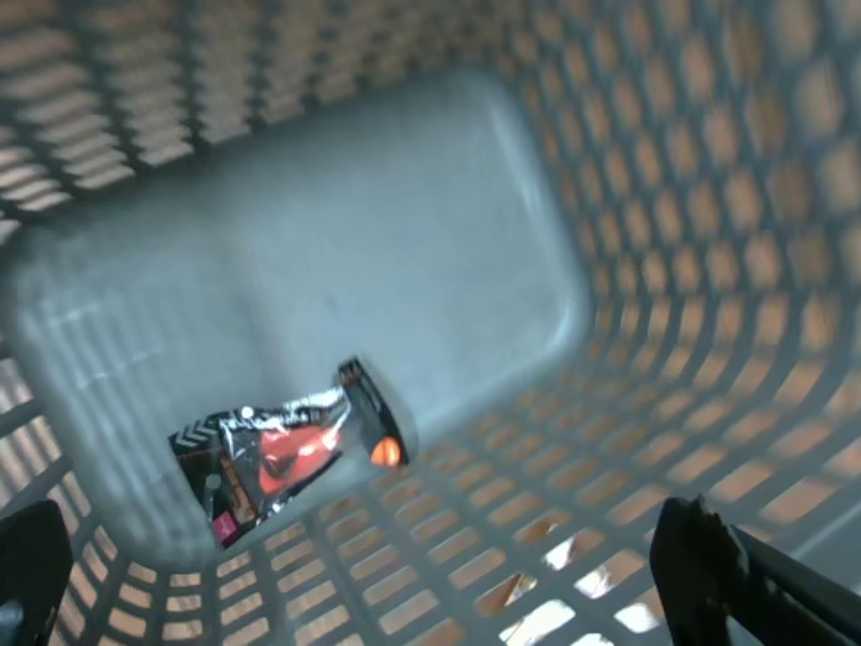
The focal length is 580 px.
From the wrist camera view, how far is the basket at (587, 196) from the fingertips? In cm, please. Roughly is fine.
35
State whether the packet appears left or right of the gripper.
left
What is the forward (approach-axis) distance from the jaw tips to the packet? In cm, please. Roughly is fine.
21
